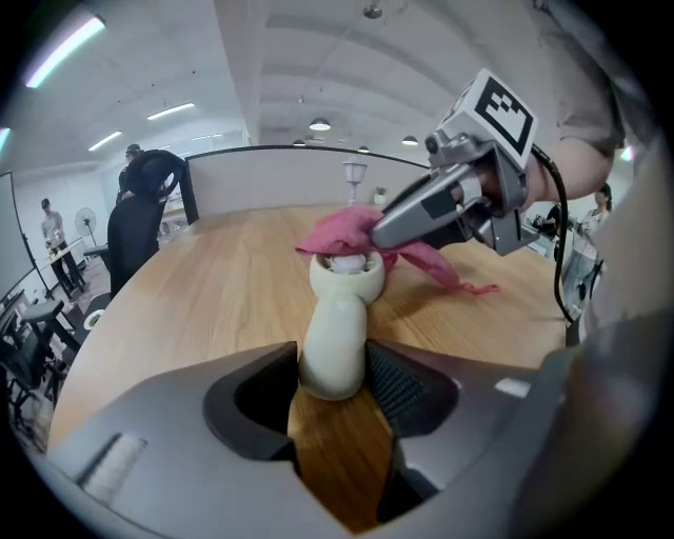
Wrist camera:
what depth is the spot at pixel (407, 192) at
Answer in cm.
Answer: About 16.9 cm.
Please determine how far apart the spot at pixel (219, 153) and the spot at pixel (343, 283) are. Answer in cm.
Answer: About 68.9 cm.
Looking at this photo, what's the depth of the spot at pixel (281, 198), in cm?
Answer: About 62.0 cm.
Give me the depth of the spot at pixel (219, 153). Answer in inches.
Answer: About 17.3 in.
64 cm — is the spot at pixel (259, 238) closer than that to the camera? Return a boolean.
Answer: True
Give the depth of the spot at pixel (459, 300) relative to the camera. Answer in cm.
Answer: About 17.3 cm.
